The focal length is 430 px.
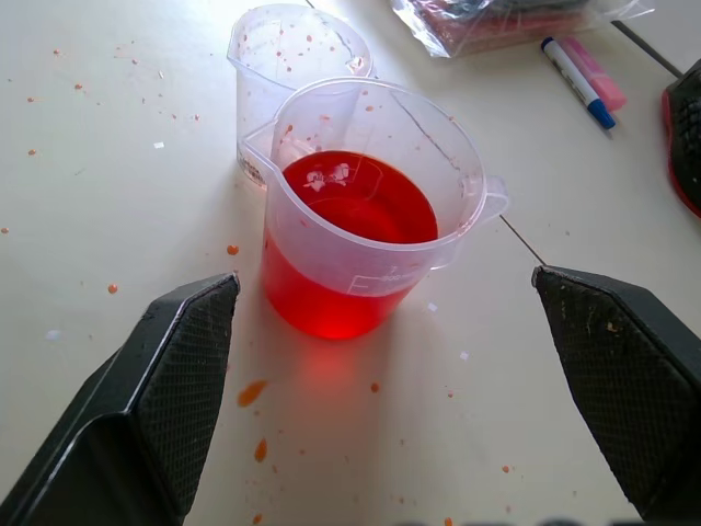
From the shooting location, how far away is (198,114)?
28.8cm

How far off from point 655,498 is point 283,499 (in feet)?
0.531

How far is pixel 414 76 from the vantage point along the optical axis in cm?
36.0

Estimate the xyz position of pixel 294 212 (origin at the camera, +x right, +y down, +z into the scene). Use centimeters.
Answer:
(-1.7, -1.7, 15.3)

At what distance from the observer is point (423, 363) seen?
0.239 m

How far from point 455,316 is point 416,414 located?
0.208 ft

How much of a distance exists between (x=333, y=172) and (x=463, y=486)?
0.166m

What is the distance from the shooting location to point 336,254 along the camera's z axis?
16.0 centimetres

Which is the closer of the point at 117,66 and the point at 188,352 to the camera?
the point at 188,352

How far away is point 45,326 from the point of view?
0.667 ft

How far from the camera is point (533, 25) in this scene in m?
0.411

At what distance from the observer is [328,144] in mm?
211

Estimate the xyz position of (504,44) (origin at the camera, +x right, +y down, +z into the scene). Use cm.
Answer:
(15.3, -20.4, 41.4)

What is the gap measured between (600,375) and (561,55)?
431mm

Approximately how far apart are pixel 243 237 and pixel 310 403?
0.101 meters

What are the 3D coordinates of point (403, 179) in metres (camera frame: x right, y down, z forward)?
(0.031, -0.041, 0.222)

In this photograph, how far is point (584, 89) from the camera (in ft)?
1.304

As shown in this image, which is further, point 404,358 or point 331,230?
point 404,358

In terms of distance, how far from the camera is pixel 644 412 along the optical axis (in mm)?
67

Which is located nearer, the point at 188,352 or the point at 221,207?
the point at 188,352

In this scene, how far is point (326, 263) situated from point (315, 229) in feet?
0.066

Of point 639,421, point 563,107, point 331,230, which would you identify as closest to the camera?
point 639,421

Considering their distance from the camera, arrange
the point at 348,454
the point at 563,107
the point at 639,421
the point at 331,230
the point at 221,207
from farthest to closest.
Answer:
the point at 563,107
the point at 221,207
the point at 348,454
the point at 331,230
the point at 639,421
